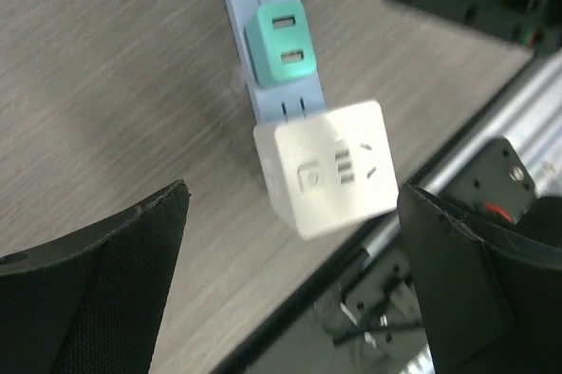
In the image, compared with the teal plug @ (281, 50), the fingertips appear lower.
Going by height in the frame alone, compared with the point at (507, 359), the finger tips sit higher.
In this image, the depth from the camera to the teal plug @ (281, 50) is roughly 19 centimetres.
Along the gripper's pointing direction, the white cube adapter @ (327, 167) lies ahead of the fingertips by 3 centimetres.
